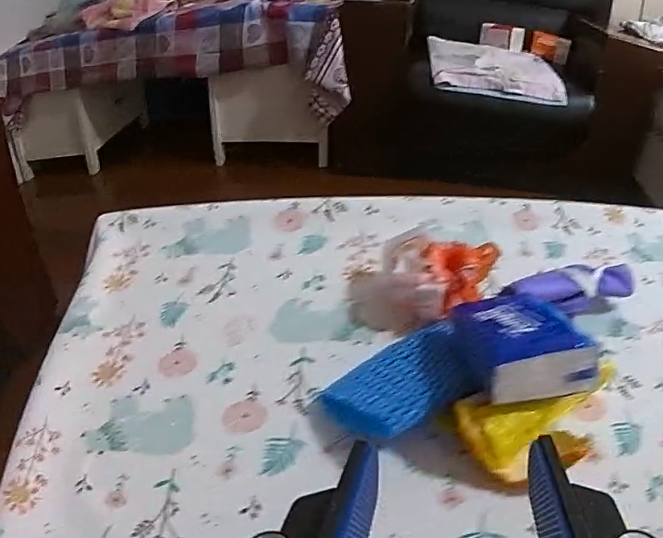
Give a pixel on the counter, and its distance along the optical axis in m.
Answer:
[146,440], 0.233 m

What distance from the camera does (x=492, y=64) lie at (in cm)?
127.1

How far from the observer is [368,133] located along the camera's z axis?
4.561 ft

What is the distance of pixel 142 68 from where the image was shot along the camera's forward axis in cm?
137.8

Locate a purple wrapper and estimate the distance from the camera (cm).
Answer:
(584, 283), 27.7 cm

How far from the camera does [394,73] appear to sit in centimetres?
126.4

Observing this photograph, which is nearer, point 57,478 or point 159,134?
point 57,478

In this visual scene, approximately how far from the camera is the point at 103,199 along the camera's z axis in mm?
1514

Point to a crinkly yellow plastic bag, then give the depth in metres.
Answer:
(516, 432), 0.200 metres

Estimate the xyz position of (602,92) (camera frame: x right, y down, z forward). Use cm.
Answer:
(71.8, -51.8, 117.1)

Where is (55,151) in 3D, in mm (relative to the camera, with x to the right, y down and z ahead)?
(-1070, -459, 1635)

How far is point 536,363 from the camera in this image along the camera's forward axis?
0.194m

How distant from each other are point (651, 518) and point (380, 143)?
4.328 ft

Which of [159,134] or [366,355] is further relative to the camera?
[159,134]

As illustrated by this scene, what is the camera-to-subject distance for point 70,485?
20.9cm

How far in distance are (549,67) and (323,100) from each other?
0.678 metres

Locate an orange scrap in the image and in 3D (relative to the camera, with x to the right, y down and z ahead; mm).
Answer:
[463,267], at (74, -1, 273)

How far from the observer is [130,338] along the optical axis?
0.951 ft

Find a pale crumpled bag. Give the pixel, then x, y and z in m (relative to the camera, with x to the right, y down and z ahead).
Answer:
(391, 291), at (0.035, 0.013, 0.286)

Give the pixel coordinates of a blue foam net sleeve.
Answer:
(391, 392)

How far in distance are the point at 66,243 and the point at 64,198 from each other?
316mm

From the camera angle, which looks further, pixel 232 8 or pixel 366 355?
pixel 232 8

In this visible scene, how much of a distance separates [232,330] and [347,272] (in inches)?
3.45
